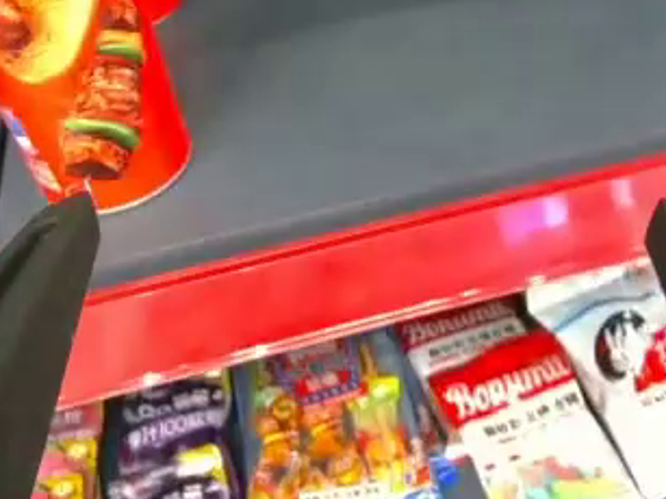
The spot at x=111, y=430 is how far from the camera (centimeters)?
The spot at x=111, y=430 has a depth from the camera of 66.6 centimeters.
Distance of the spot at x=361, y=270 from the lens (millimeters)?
Looking through the camera, the spot at x=361, y=270 is about 253 millimeters away.
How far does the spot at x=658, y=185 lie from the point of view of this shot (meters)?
From the lens, the spot at x=658, y=185 is about 0.255 meters away.
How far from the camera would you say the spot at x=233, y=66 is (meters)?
The range from the camera to the spot at x=233, y=66 is 0.345 meters.
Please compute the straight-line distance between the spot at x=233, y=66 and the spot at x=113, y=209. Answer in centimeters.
The estimated distance from the spot at x=113, y=209 to the spot at x=233, y=66 is 10.8 centimeters.
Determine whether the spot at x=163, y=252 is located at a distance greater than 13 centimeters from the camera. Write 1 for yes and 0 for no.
1
